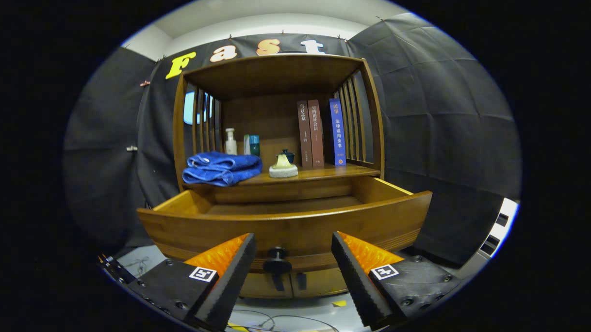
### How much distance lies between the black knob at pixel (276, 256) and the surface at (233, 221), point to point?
approx. 75 millimeters

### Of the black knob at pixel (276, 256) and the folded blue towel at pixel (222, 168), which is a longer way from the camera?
the folded blue towel

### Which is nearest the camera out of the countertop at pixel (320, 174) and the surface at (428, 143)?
the countertop at pixel (320, 174)

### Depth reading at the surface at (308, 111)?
approx. 523 millimeters

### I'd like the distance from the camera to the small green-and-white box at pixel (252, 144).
approx. 559 millimeters

